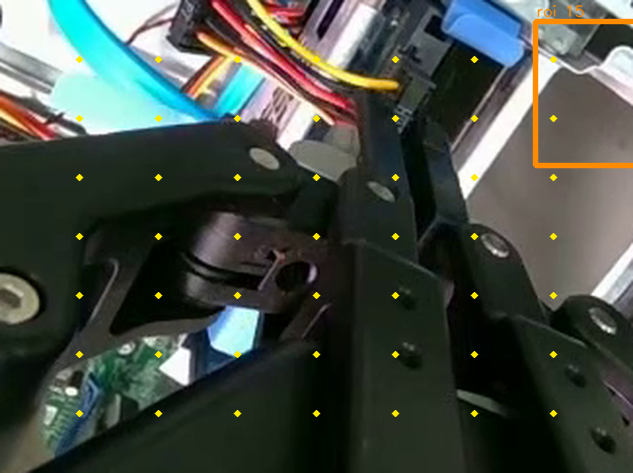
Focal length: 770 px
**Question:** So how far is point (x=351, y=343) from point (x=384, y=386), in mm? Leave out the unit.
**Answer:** 7

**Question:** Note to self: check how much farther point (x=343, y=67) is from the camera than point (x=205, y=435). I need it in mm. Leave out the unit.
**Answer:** 92

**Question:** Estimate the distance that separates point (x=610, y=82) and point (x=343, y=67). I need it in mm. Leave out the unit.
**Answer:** 59

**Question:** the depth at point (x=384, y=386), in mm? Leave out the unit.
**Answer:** 78

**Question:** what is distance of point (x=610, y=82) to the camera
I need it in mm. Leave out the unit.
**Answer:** 168

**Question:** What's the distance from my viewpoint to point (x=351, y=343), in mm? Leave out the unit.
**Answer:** 83

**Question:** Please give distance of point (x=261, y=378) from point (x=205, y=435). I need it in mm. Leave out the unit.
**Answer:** 11

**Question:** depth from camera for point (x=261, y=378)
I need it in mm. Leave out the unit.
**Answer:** 83

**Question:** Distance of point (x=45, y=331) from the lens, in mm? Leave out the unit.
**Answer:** 70

